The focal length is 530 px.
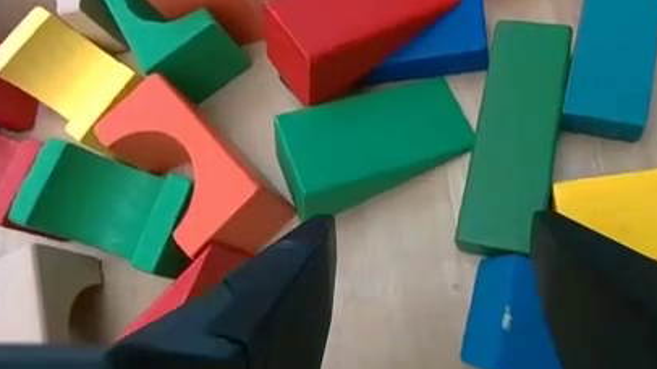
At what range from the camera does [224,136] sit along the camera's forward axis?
0.19m

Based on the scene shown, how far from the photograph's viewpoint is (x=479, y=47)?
0.17 m

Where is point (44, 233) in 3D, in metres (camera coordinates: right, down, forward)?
(-0.096, 0.016, 0.192)

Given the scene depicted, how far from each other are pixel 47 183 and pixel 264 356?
0.14 m

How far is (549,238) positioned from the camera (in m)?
0.09

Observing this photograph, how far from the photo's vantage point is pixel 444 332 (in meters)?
0.15

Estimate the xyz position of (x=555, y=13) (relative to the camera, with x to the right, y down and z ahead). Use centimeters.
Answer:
(7.9, -6.0, 17.2)

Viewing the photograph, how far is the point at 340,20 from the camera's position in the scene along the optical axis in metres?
0.16

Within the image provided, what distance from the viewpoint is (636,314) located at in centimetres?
6.5

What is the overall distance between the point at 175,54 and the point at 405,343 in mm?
120

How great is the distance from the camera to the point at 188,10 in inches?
7.28

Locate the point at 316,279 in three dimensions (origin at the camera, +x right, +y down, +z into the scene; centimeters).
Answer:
(-0.2, 1.6, 8.9)

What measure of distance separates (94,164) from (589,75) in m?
0.17

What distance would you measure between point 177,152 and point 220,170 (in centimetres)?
3.1

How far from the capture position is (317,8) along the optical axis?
0.16 meters

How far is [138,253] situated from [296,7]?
0.09m

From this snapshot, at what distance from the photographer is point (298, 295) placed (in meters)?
0.08

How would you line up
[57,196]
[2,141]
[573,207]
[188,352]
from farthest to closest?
1. [2,141]
2. [57,196]
3. [573,207]
4. [188,352]

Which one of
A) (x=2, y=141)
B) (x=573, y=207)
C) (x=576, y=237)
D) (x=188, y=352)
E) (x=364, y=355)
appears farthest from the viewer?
(x=2, y=141)

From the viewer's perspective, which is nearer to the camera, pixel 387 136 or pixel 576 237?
pixel 576 237

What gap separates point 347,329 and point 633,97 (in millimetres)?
110

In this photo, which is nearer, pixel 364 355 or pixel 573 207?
pixel 573 207

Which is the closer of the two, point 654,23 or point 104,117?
point 654,23
